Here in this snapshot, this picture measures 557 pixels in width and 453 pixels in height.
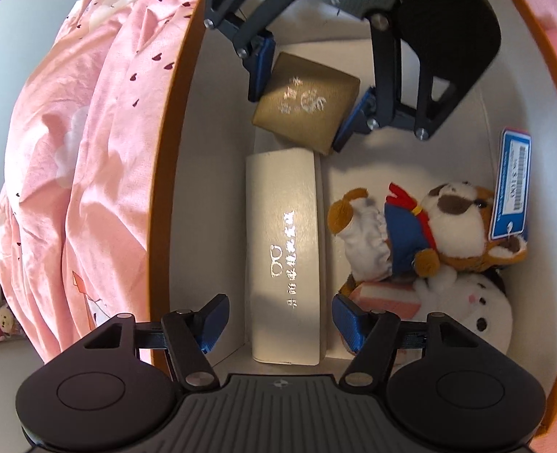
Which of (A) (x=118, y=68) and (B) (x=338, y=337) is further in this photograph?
(A) (x=118, y=68)

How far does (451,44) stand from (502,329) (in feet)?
0.474

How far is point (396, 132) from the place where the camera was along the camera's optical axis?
196 mm

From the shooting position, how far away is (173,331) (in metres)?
0.083

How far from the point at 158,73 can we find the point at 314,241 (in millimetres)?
240

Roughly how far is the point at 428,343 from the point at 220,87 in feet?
0.616

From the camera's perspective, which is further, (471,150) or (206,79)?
(471,150)

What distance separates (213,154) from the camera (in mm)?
167

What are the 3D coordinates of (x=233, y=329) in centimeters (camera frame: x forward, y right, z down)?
(19.3, -3.5, 7.8)

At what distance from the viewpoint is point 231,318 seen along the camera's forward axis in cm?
19.2

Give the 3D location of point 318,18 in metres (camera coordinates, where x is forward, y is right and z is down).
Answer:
(0.190, 0.036, -0.189)

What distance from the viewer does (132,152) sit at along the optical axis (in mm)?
241

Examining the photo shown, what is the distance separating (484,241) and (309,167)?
0.410 feet

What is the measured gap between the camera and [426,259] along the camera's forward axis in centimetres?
12.8

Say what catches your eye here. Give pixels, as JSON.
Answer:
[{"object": "long cream glasses case", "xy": [285, 254]}]

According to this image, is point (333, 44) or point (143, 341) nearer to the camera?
point (143, 341)

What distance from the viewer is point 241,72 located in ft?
0.640

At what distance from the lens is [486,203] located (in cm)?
12.2
